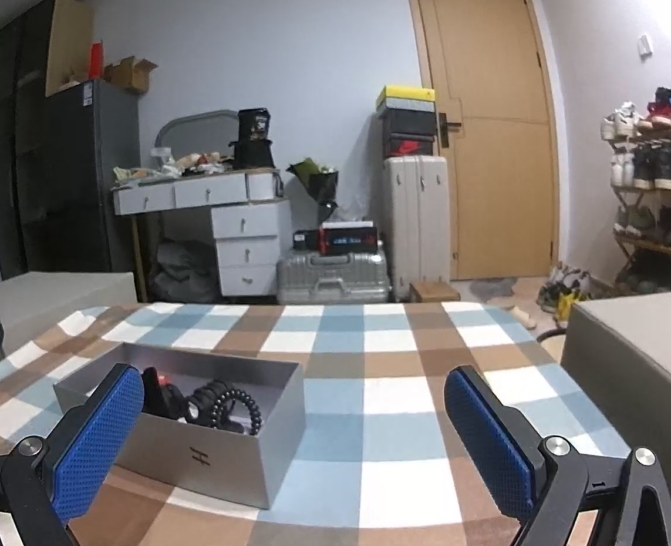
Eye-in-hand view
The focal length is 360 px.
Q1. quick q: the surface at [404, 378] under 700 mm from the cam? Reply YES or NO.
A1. YES

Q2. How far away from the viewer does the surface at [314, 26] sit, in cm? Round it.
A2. approx. 185 cm

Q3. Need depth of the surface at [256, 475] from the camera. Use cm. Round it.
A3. approx. 18 cm

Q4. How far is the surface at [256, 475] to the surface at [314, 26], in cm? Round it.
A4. approx. 232 cm

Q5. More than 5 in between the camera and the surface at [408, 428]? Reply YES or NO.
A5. YES

